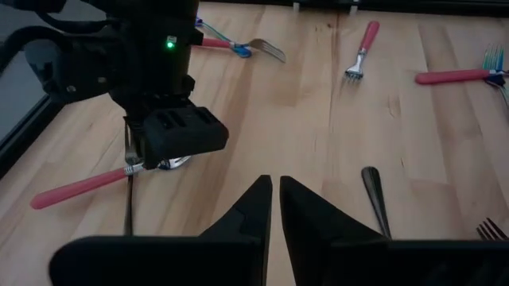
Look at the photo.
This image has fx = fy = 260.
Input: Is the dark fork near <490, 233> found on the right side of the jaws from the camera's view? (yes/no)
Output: Yes
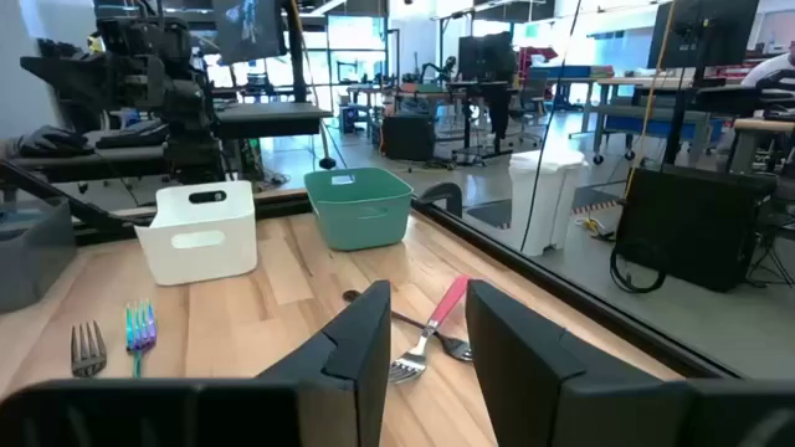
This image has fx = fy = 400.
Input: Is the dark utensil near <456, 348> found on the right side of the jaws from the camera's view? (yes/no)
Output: Yes
